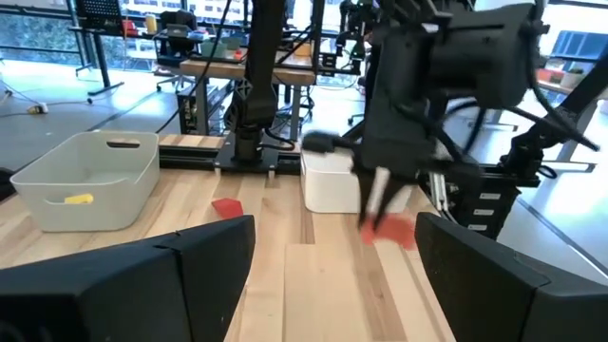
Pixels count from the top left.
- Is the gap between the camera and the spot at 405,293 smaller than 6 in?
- nope
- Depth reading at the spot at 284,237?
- about 18.4 in
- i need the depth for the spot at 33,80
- about 157.3 in
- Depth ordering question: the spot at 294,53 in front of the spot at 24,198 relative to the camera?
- nope
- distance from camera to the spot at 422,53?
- about 10.6 in
